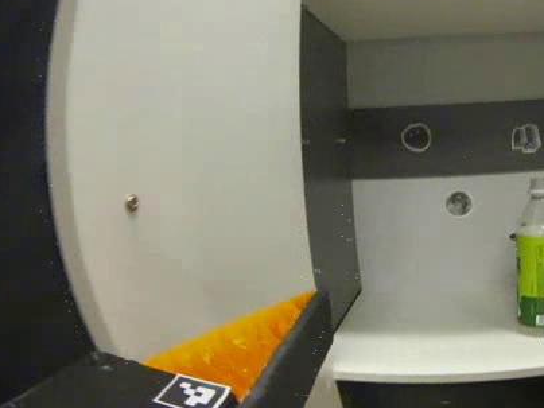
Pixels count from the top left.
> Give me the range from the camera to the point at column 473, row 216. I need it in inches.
23 inches.
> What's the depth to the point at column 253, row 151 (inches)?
12 inches.
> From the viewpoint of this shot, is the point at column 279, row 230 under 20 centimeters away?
No.
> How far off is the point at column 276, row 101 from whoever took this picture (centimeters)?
33 centimeters.
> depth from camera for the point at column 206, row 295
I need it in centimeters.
24 centimeters.
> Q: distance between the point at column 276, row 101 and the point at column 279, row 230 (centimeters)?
11 centimeters.
